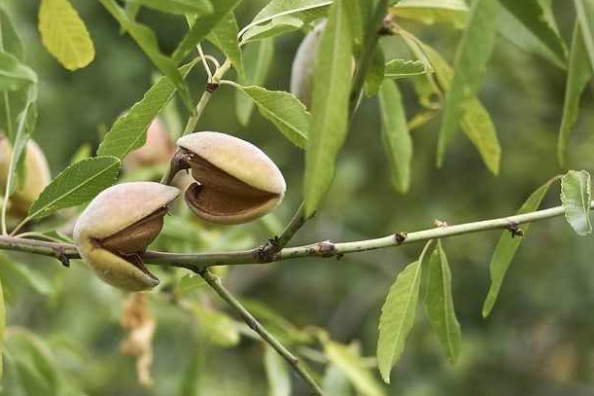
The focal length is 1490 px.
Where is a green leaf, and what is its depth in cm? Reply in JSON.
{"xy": [334, 90], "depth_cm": 39.1}
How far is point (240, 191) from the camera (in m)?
0.477
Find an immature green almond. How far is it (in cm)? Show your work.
Position in the image: (228, 178)
Edges: (178, 149), (274, 205)
Apparent size = √((274 − 178)² + (205 − 149)²) = 111 px
Physical size ≈ 3.6 cm
Distance = focal length × physical size / apparent size = 1490 × 3.6 / 111 = 48.3 cm
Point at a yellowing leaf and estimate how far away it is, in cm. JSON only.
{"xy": [63, 30], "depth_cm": 48.4}
